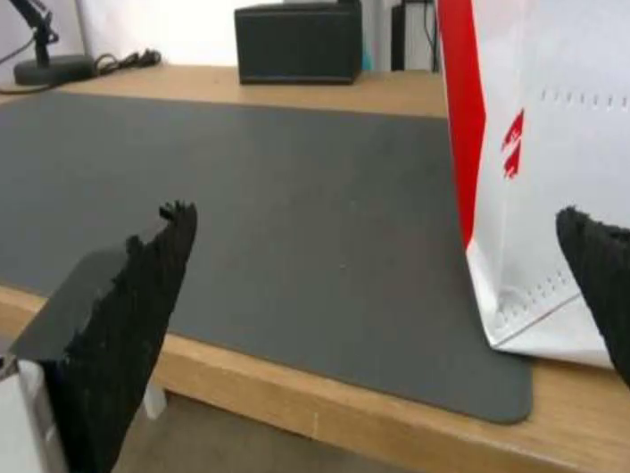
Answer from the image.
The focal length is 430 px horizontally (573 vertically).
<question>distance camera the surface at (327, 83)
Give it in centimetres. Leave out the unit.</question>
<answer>75</answer>
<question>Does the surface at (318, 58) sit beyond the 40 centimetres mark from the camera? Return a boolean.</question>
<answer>True</answer>
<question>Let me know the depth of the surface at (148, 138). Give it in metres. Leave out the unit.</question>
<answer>0.58</answer>
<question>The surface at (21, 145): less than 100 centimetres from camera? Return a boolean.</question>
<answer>True</answer>
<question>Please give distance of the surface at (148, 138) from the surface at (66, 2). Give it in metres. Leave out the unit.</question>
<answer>0.68</answer>
